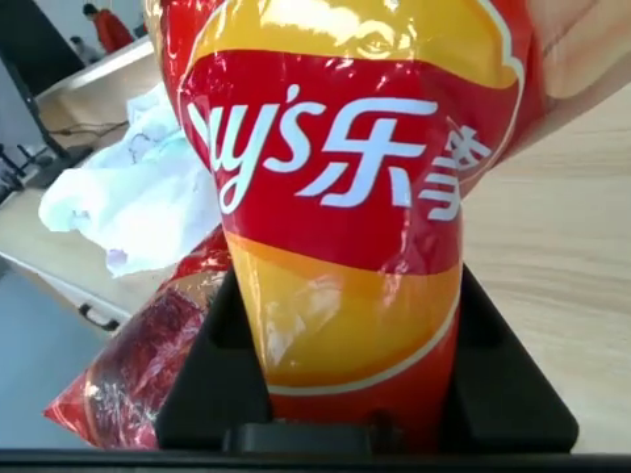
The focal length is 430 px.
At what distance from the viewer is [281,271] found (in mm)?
66

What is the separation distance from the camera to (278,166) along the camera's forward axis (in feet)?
0.212

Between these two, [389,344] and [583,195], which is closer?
[389,344]

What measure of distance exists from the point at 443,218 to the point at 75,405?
4.50 inches

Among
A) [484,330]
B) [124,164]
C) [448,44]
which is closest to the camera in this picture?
[448,44]

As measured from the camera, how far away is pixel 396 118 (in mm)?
61

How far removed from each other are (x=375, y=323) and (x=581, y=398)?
0.192 m

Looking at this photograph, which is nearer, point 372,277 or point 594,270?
point 372,277

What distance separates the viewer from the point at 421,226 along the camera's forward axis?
6.3 centimetres

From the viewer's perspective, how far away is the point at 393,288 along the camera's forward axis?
0.209ft

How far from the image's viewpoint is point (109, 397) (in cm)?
10.8

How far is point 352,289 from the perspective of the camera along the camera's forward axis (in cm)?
6.4

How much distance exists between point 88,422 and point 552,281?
0.246 metres

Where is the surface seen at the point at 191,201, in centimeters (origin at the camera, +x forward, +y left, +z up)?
(47.0, 13.5, 3.8)

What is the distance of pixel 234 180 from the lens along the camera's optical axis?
0.069 metres

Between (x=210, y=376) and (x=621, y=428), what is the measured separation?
0.659 feet

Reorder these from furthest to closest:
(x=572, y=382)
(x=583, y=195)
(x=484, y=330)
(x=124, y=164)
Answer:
(x=124, y=164)
(x=583, y=195)
(x=572, y=382)
(x=484, y=330)

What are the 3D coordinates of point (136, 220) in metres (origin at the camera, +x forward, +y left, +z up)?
(0.481, 0.200, 0.018)

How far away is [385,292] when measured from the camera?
0.064 metres

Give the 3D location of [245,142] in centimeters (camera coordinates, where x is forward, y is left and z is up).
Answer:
(6.7, 1.1, 1.5)

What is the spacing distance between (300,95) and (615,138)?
34.5 centimetres

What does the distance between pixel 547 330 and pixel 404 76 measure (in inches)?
8.68

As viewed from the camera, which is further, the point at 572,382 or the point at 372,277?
the point at 572,382
